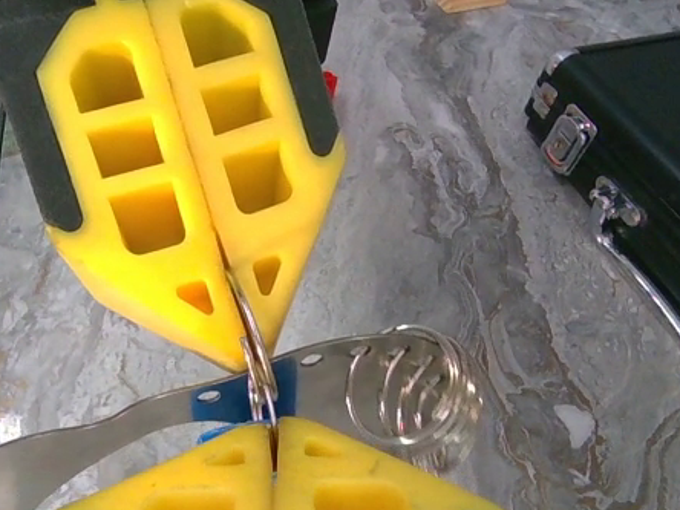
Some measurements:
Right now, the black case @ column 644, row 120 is 34 cm from the gripper tips.
